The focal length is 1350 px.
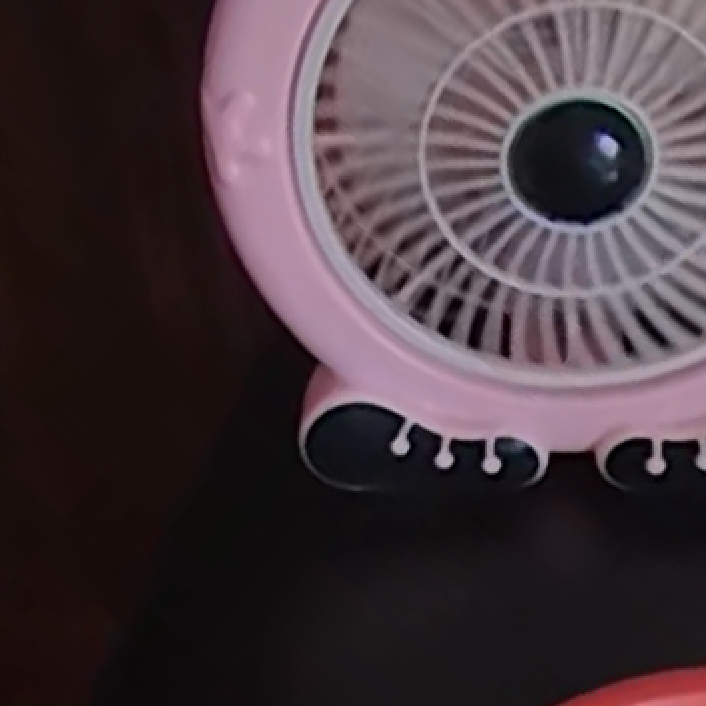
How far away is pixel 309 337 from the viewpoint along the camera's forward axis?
0.49 metres

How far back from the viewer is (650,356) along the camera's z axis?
1.596ft

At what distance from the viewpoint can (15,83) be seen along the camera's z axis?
2.593ft

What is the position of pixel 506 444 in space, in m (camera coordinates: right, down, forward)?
(0.056, 0.033, 0.495)

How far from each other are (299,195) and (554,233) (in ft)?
0.28

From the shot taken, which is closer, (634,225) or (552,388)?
(634,225)

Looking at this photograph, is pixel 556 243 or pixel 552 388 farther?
pixel 552 388

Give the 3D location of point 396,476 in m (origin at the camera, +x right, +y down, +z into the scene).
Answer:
(0.016, 0.045, 0.498)

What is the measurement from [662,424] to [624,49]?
5.53 inches

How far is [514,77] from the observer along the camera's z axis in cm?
42.2

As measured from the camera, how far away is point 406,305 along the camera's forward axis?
489 mm

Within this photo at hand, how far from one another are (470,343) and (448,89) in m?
0.10

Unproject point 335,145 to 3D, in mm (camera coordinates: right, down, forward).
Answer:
(-6, -75, 486)

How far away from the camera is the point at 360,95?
473mm

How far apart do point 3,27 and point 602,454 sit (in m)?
0.46

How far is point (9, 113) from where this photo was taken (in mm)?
788

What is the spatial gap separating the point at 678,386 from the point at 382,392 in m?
0.11

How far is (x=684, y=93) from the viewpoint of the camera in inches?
16.55

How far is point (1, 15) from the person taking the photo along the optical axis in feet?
2.49

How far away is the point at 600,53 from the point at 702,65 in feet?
0.11

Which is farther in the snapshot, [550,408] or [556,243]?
[550,408]
